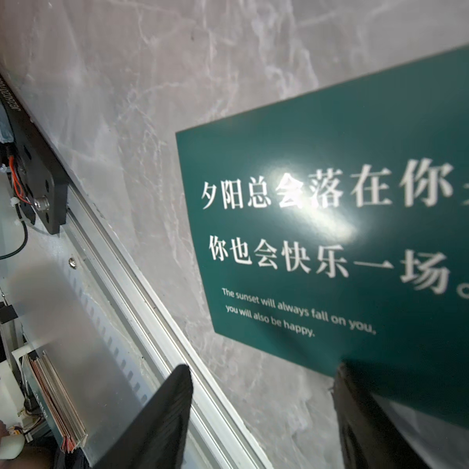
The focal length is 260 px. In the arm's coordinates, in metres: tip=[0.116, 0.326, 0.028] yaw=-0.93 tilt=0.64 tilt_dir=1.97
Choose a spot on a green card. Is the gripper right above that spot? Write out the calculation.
Green card: pixel (416, 209)
Spot straight below the gripper: (287, 348)
Error right in the image ≈ 0.037 m
Error up in the image ≈ 0.061 m
Image right, in the arm's axes = (cos(yaw), sin(yaw)) = (cos(-0.93), sin(-0.93)) = (0.598, -0.802)
Image up, in the arm's axes = (-sin(yaw), cos(yaw)) = (0.802, 0.598)
Move = error right * image right + error up * image up = 0.037 * (0.598, -0.802) + 0.061 * (0.802, 0.598) = (0.071, 0.007) m
Goal = tip + move = (0.116, 0.326) + (0.071, 0.007) = (0.187, 0.333) m
Distance to move = sqrt(0.071^2 + 0.007^2) = 0.071 m
Lined up (within 0.02 m)? 0.071 >= 0.02, so no
